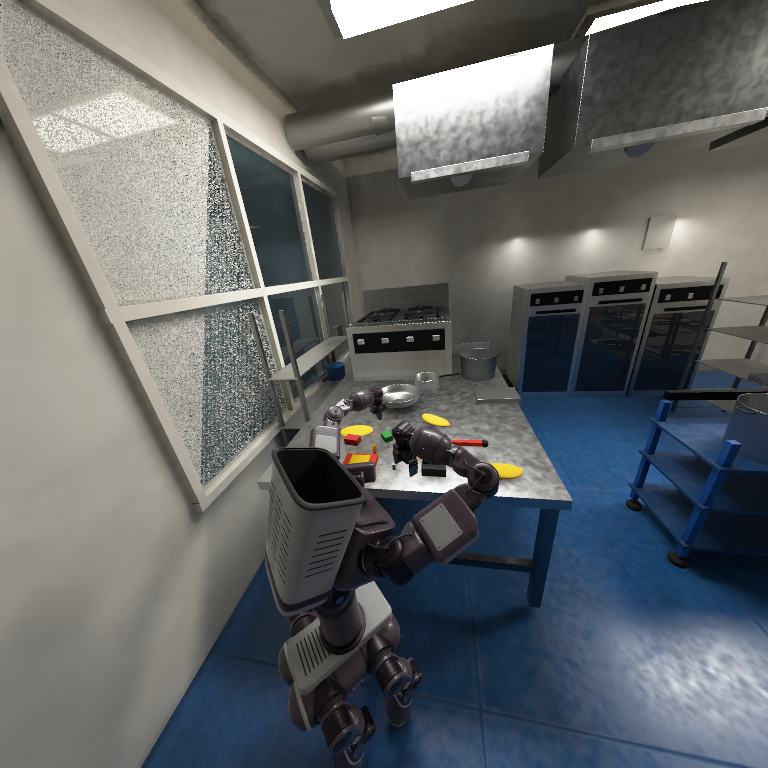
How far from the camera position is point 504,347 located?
185.68 inches

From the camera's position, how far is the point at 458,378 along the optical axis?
2639 mm

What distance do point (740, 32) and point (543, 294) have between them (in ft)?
6.834

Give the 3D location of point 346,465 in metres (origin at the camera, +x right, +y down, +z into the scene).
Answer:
(-0.139, 0.302, 1.005)

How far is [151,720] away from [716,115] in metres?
4.632

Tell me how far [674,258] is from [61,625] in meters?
6.526

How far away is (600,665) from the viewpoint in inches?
54.45

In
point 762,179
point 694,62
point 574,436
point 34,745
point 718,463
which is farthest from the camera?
point 762,179

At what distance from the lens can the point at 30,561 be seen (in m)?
0.917

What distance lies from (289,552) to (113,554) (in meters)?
1.003

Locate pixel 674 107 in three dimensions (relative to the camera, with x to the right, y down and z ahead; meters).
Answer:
(1.874, -1.784, 1.751)

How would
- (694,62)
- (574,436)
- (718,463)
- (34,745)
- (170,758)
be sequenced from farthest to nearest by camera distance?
(574,436) > (694,62) > (718,463) > (170,758) > (34,745)

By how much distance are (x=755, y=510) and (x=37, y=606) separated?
331.3 cm

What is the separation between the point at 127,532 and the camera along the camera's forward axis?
3.935 feet

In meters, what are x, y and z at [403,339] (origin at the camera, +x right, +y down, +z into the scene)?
(0.185, -0.421, 2.568)

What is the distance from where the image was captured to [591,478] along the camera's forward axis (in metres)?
2.507

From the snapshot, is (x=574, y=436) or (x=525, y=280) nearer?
(x=574, y=436)

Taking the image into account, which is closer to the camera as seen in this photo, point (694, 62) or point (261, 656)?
point (261, 656)

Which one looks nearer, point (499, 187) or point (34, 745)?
point (34, 745)

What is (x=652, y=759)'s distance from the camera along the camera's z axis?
43.99 inches

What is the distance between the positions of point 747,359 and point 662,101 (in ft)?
9.155

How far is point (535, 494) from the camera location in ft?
4.188

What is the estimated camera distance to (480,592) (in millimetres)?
1741
